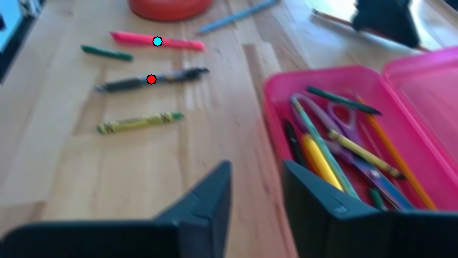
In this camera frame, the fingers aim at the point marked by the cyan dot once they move up.
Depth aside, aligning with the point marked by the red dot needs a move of 4 inches to the left and 1 inch up.
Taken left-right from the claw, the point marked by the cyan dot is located 5 inches to the left.
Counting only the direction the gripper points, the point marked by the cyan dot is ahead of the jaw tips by 10 inches.
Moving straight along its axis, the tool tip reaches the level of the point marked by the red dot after 8 inches.
